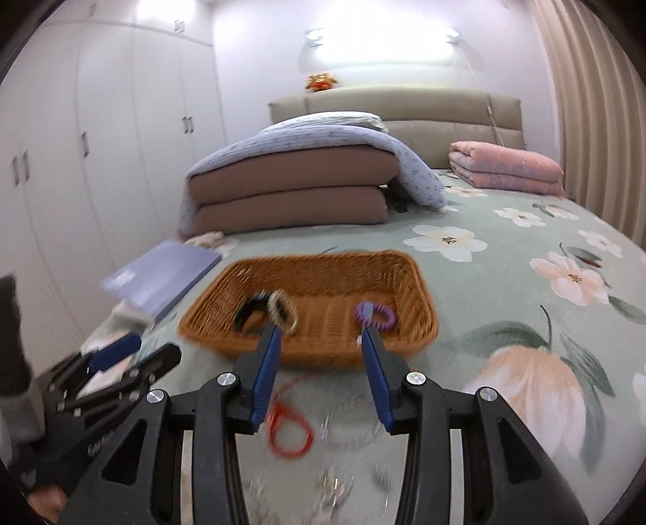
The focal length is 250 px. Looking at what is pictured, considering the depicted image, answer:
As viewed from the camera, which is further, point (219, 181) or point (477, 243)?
point (219, 181)

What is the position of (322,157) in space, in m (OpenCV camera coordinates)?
(0.002, -0.299, 0.620)

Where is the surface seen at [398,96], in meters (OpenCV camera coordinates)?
(0.512, -1.152, 1.309)

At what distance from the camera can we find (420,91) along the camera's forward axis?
126.2 centimetres

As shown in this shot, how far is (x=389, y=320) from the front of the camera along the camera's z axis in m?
0.29

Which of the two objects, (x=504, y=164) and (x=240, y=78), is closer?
(x=504, y=164)

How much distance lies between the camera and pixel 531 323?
25.0 centimetres

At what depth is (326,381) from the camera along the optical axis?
0.25 m

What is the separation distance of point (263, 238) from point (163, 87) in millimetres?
1490

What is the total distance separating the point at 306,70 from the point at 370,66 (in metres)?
0.49

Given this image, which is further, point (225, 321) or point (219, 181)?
point (219, 181)

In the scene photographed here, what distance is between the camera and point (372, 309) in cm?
29.6

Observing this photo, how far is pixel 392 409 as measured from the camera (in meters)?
0.07

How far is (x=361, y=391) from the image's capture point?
0.23 metres

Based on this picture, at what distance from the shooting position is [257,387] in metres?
0.08

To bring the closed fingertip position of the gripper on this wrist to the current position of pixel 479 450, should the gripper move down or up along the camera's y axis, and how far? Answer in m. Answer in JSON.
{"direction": "down", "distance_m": 0.018}

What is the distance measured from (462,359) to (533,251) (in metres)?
0.40

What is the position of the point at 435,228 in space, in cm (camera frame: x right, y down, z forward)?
(29.0, -10.3, 58.1)

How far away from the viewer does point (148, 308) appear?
37.3cm

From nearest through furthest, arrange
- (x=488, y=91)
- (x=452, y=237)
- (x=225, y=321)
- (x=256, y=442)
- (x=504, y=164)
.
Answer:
(x=256, y=442) < (x=225, y=321) < (x=452, y=237) < (x=504, y=164) < (x=488, y=91)

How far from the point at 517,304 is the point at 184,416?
41.4 cm

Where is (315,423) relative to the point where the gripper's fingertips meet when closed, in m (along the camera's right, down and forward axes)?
(-0.008, 0.111, 0.076)

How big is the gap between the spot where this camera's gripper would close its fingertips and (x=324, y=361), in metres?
0.12

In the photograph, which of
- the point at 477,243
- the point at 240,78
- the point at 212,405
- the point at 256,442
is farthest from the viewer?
the point at 240,78

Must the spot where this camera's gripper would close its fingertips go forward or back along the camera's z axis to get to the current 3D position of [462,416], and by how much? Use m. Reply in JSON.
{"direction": "back", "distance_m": 0.067}

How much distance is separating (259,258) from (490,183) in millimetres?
1149

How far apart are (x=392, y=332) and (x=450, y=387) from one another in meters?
0.10
